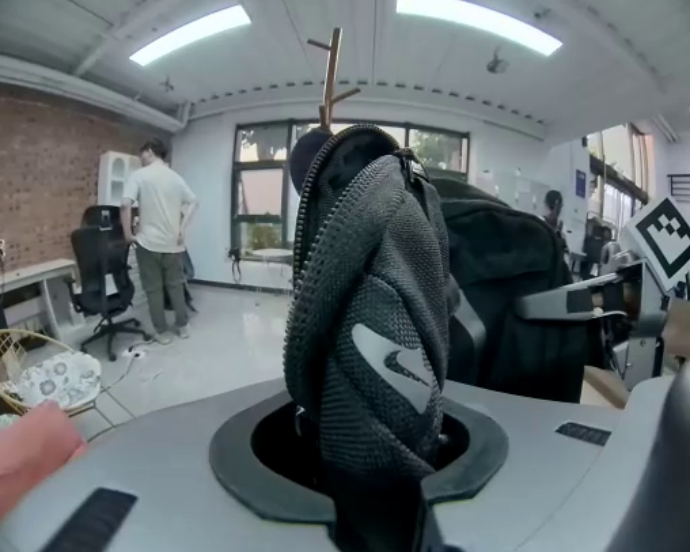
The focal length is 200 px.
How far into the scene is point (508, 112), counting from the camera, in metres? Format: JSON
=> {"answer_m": 1.890}
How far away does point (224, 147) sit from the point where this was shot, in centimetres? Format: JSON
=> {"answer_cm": 254.2}
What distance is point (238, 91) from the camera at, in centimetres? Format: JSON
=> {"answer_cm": 205.1}
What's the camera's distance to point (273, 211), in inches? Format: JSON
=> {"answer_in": 113.3}
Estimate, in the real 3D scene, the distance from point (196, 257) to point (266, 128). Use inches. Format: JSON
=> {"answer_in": 90.4}
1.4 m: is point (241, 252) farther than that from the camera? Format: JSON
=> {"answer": true}
